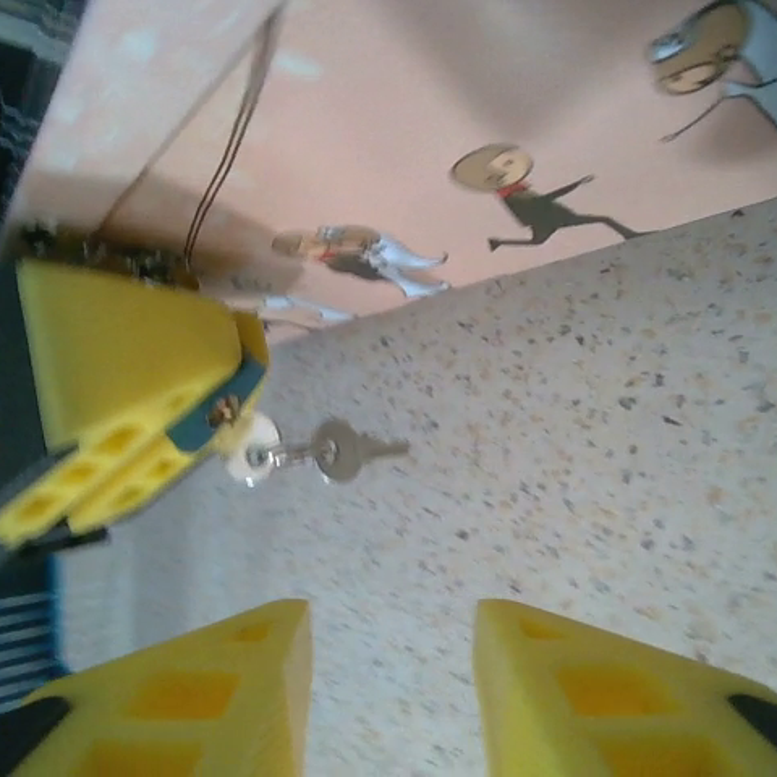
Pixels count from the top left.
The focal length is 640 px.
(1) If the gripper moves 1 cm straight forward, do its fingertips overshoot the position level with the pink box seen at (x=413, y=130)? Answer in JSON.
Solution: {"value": false}
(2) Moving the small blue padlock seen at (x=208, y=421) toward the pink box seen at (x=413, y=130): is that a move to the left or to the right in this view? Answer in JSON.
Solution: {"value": "right"}
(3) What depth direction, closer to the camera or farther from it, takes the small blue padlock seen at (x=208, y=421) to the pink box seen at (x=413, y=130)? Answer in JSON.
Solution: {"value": "closer"}
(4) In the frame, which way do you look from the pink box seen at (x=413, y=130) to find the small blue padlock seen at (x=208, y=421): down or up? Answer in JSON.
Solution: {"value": "down"}
